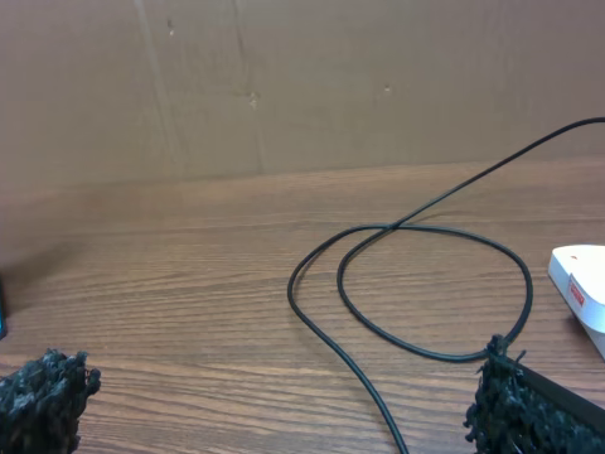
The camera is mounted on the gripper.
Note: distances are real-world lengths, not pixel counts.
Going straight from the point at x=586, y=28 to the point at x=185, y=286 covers 56 centimetres.
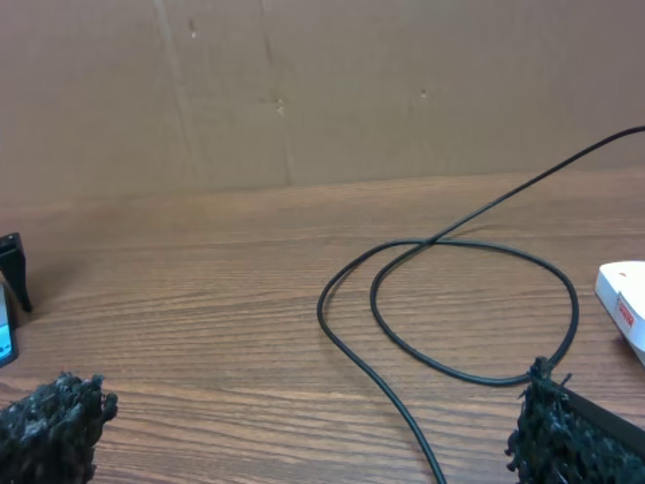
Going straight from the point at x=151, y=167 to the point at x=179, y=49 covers 19 centimetres.
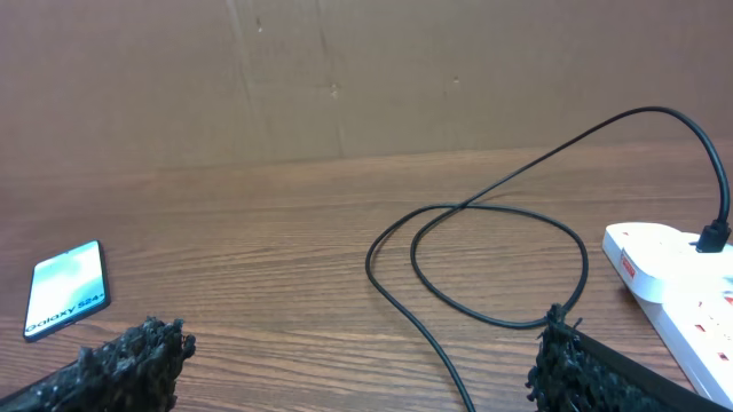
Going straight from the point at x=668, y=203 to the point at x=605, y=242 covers 13 centimetres.
